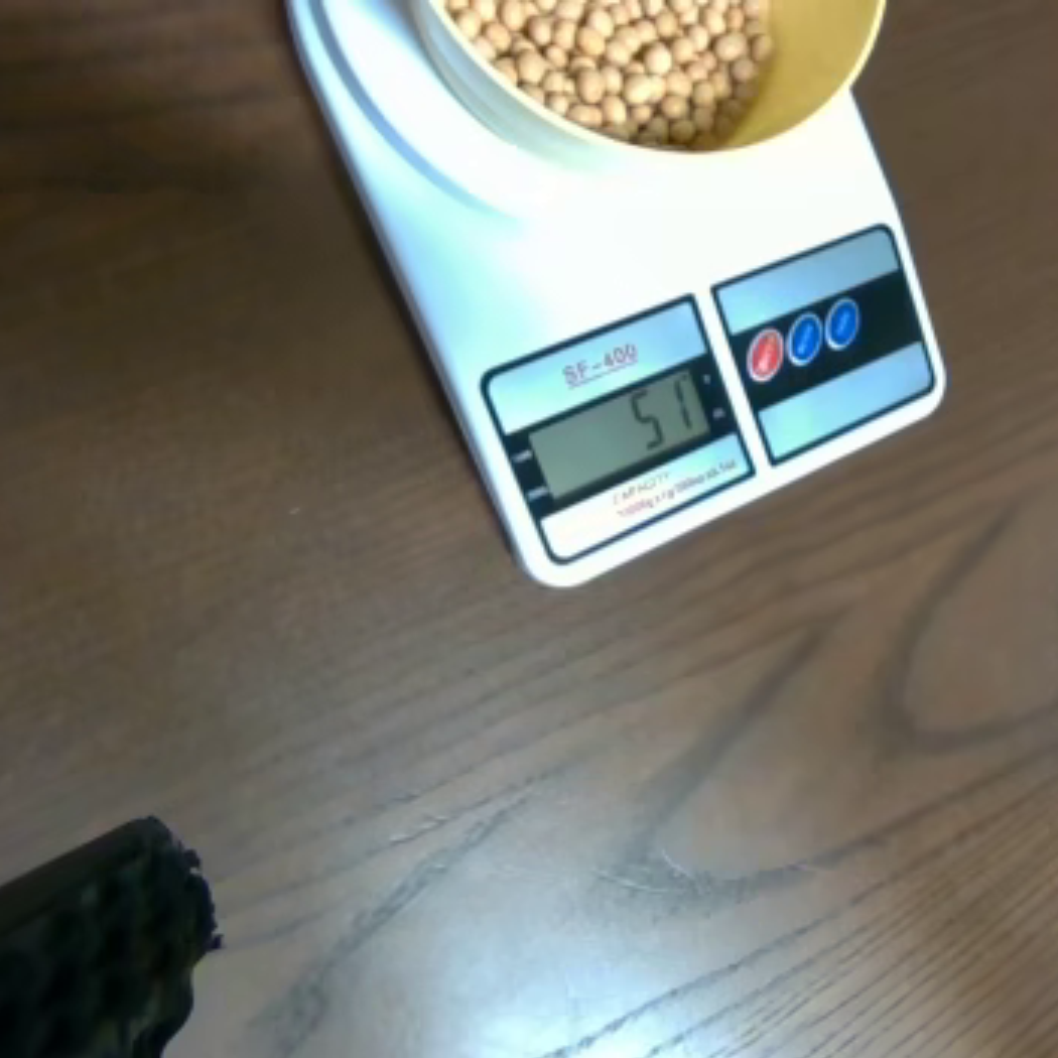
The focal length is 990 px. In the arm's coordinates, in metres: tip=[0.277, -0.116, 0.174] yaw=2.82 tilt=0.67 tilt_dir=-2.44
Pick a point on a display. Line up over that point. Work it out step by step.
Display: pixel (651, 418)
Going straight down, the gripper lands at: (410, 732)
Offset right in the picture ~ 0.060 m
Offset up in the picture ~ 0.088 m
Picture right, in the arm's axes = (cos(yaw), sin(yaw)) = (cos(2.82), sin(2.82)) = (-0.949, 0.316)
Picture up, in the arm's axes = (-sin(yaw), cos(yaw)) = (-0.316, -0.949)
Move = offset right * picture right + offset up * picture up = 0.060 * (-0.949, 0.316) + 0.088 * (-0.316, -0.949) = (-0.085, -0.065) m
New position = tip + move = (0.277, -0.116) + (-0.085, -0.065) = (0.192, -0.181) m
Distance to move = sqrt((-0.085)**2 + (-0.065)**2) = 0.107 m
Lined up before moving (within 0.02 m)? 0.107 >= 0.02, so no
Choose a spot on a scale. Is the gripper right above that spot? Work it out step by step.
Scale: pixel (672, 318)
Going straight down, the gripper lands at: (410, 732)
Offset right in the picture ~ 0.065 m
Offset up in the picture ~ 0.115 m
Picture right, in the arm's axes = (cos(yaw), sin(yaw)) = (cos(2.82), sin(2.82)) = (-0.949, 0.316)
Picture up, in the arm's axes = (-sin(yaw), cos(yaw)) = (-0.316, -0.949)
Move = offset right * picture right + offset up * picture up = 0.065 * (-0.949, 0.316) + 0.115 * (-0.316, -0.949) = (-0.098, -0.089) m
New position = tip + move = (0.277, -0.116) + (-0.098, -0.089) = (0.179, -0.205) m
Distance to move = sqrt((-0.098)**2 + (-0.089)**2) = 0.132 m
Lined up (within 0.02 m)? 0.132 >= 0.02, so no
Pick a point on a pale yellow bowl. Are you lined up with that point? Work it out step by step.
Pale yellow bowl: pixel (832, 61)
Going straight down, the gripper lands at: (410, 732)
Offset right in the picture ~ 0.085 m
Offset up in the picture ~ 0.168 m
Picture right, in the arm's axes = (cos(yaw), sin(yaw)) = (cos(2.82), sin(2.82)) = (-0.949, 0.316)
Picture up, in the arm's axes = (-sin(yaw), cos(yaw)) = (-0.316, -0.949)
Move = offset right * picture right + offset up * picture up = 0.085 * (-0.949, 0.316) + 0.168 * (-0.316, -0.949) = (-0.134, -0.133) m
New position = tip + move = (0.277, -0.116) + (-0.134, -0.133) = (0.143, -0.249) m
Distance to move = sqrt((-0.134)**2 + (-0.133)**2) = 0.189 m
Lined up (within 0.02 m)? 0.189 >= 0.02, so no
